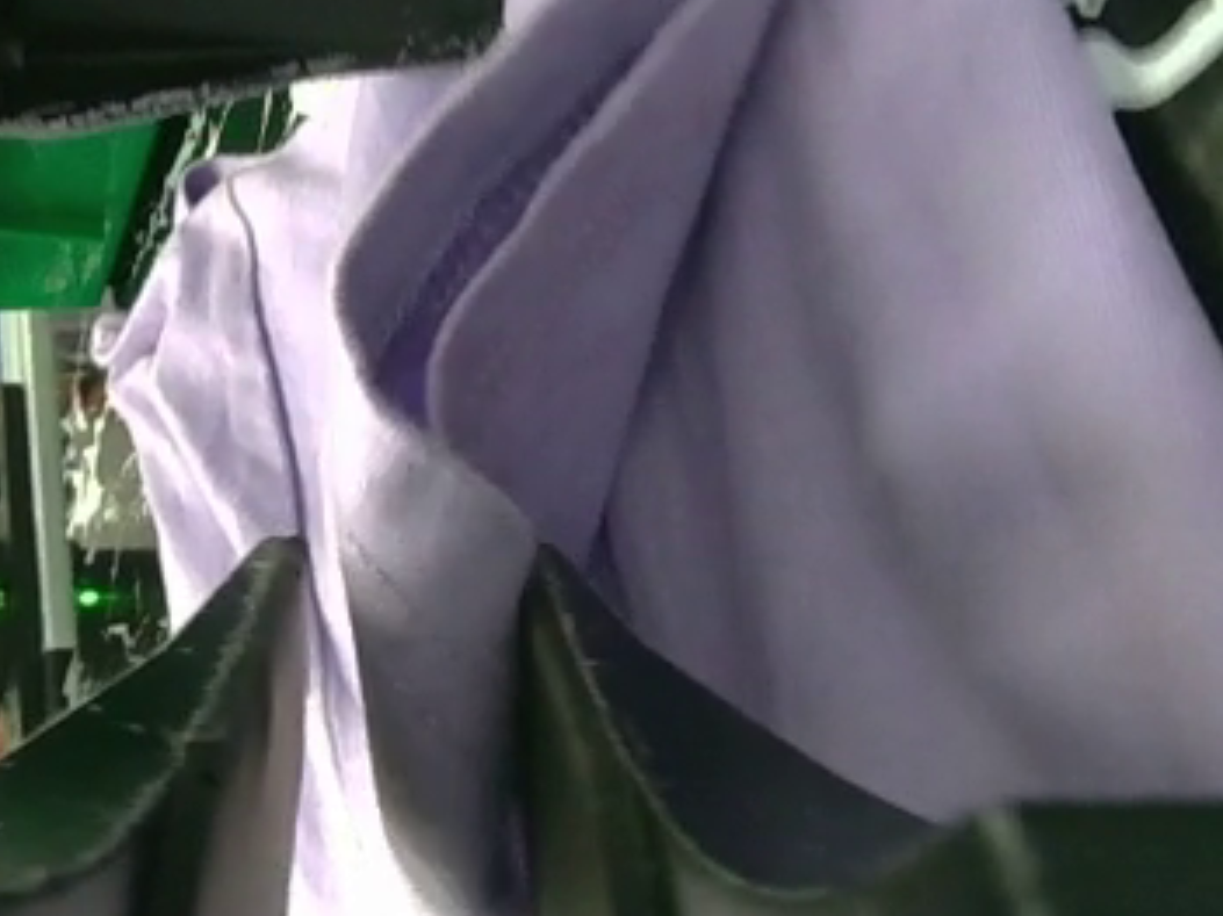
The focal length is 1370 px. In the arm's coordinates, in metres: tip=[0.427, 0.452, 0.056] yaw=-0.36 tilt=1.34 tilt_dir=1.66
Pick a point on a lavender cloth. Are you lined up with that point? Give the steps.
Lavender cloth: pixel (768, 294)
Spot straight below the gripper: (637, 561)
Offset right in the image ≈ 0.024 m
Offset up in the image ≈ 0.028 m
Image right, in the arm's axes = (cos(yaw), sin(yaw)) = (cos(-0.36), sin(-0.36)) = (0.936, -0.352)
Image up, in the arm's axes = (-sin(yaw), cos(yaw)) = (0.352, 0.936)
Move = offset right × image right + offset up × image up = 0.024 × (0.936, -0.352) + 0.028 × (0.352, 0.936) = (0.032, 0.018) m
Goal = tip + move = (0.427, 0.452) + (0.032, 0.018) = (0.459, 0.470) m
Distance to move = √(0.032² + 0.018²) = 0.037 m
Lined up (within 0.02 m)? 0.037 ≥ 0.02, so no
